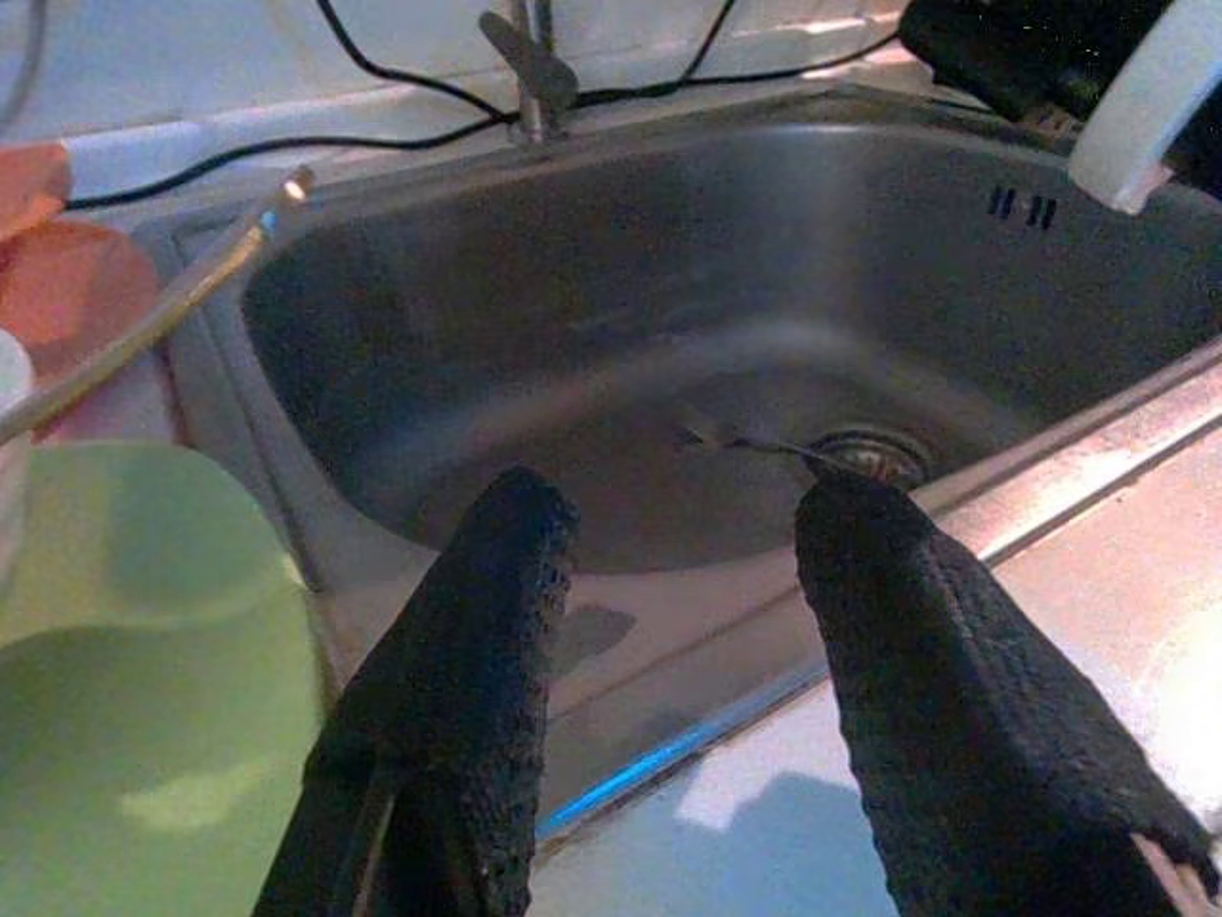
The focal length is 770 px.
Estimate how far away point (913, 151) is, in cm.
52.9
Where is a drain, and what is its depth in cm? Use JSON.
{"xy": [888, 457], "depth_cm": 54.3}
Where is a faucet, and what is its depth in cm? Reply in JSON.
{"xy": [524, 39], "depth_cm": 44.4}
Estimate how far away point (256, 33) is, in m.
0.44
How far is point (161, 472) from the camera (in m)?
0.21
